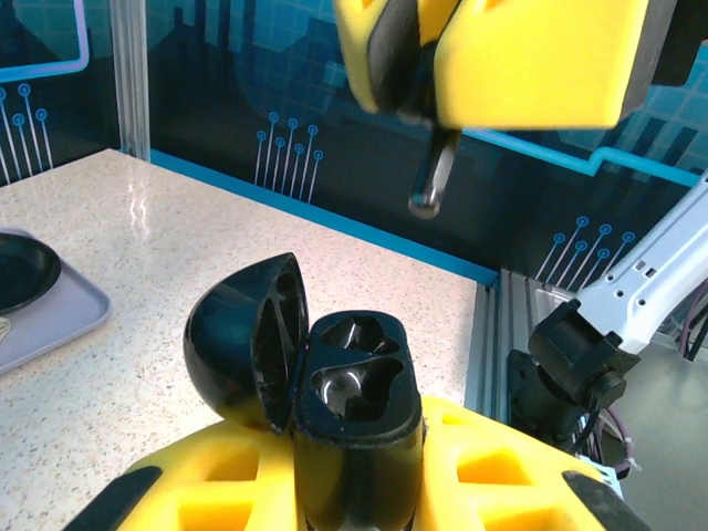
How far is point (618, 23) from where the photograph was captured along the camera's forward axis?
0.070m

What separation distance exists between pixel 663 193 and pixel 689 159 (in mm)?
53

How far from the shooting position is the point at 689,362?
653 millimetres

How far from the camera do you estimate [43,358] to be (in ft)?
1.347

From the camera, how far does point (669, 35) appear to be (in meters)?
0.112

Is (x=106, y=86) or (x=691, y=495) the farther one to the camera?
(x=106, y=86)

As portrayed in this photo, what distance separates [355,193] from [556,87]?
69.3 centimetres

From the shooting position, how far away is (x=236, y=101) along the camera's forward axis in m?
0.743

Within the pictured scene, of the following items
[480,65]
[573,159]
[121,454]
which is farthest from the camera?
[573,159]

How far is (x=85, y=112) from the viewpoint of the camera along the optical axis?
2.343ft

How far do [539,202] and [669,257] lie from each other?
335 mm

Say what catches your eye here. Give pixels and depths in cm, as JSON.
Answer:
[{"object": "black earbud", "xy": [433, 168], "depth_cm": 8.1}, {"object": "black charging case", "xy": [352, 387], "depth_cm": 7.3}]

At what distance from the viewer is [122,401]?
0.394 meters

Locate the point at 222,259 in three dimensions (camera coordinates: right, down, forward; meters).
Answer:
(-0.182, -0.008, 0.598)

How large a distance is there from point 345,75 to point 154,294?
429 mm

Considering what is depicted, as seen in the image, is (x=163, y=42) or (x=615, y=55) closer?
(x=615, y=55)

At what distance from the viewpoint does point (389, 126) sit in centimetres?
68.7

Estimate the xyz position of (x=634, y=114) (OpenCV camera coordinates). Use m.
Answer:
(0.383, -0.206, 0.582)
